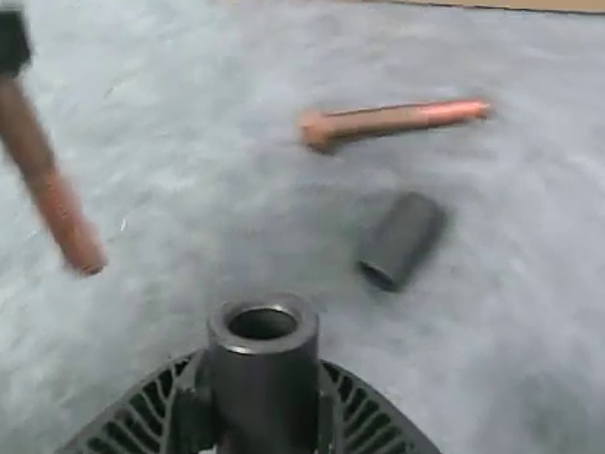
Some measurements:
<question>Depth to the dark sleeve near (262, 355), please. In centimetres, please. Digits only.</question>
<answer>10.6</answer>
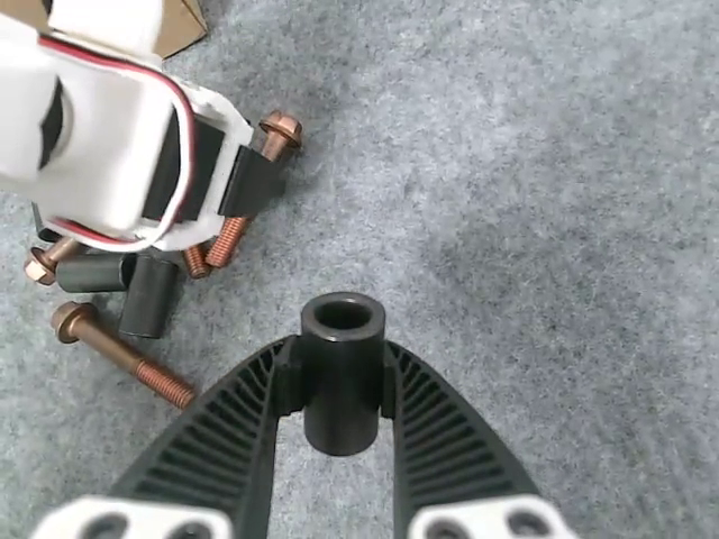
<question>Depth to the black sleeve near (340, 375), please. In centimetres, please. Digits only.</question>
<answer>10.9</answer>
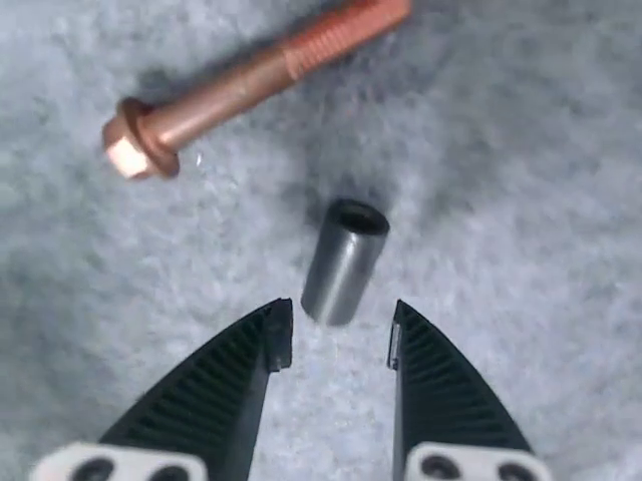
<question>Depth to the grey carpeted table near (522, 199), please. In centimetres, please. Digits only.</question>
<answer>13.5</answer>
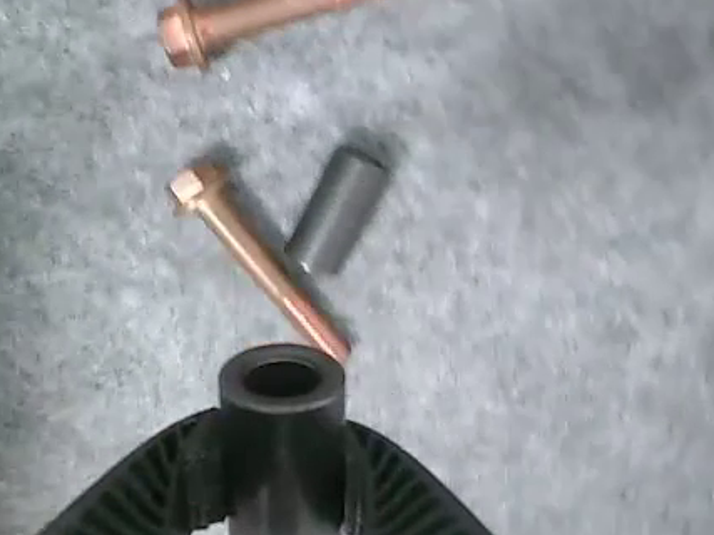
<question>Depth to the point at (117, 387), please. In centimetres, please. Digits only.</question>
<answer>23.9</answer>
